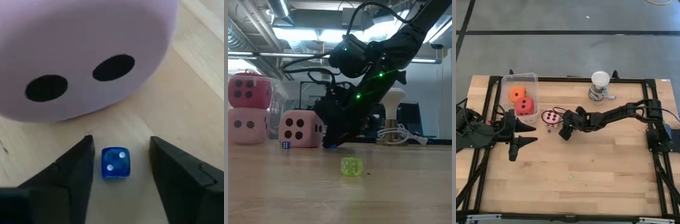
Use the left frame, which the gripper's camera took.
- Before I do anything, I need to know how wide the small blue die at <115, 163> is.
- 14 millimetres
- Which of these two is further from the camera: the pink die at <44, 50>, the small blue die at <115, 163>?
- the small blue die
